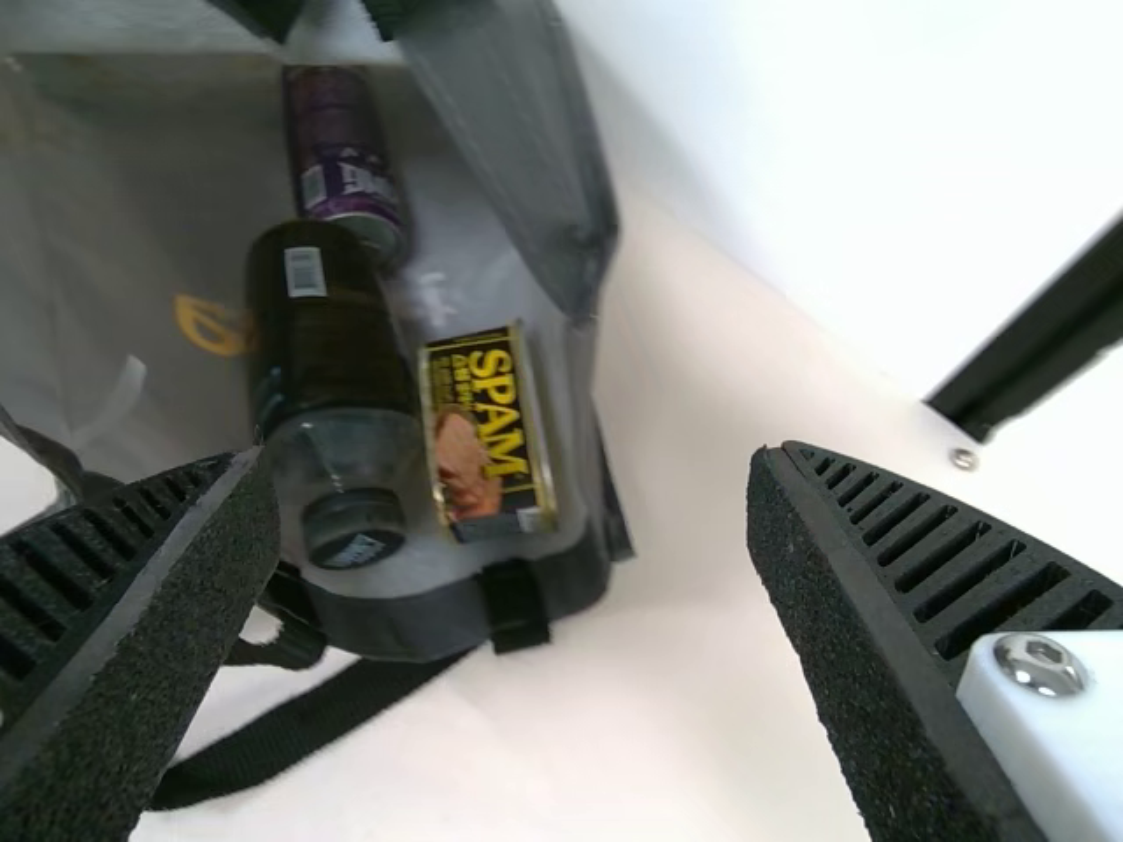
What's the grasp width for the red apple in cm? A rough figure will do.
I don't see a red apple.
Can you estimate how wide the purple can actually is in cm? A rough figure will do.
5 cm
